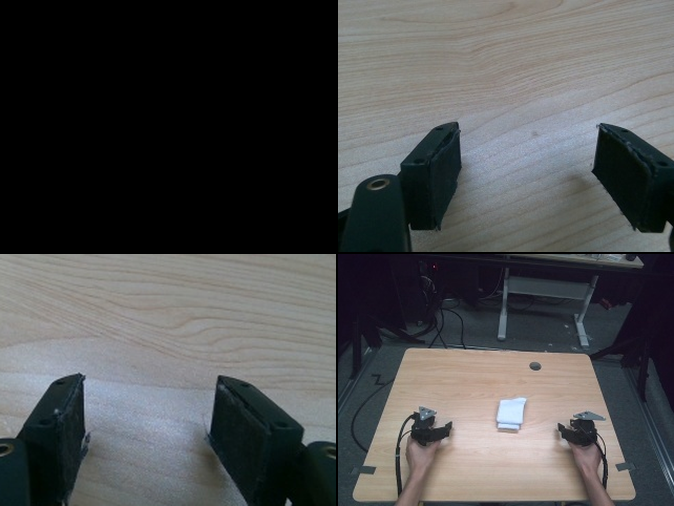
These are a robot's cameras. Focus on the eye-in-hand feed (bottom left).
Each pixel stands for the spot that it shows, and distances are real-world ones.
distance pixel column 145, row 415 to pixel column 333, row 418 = 0.072 meters
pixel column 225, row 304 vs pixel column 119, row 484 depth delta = 0.049 meters
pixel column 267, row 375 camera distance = 0.131 meters
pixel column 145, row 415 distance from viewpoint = 0.116 meters
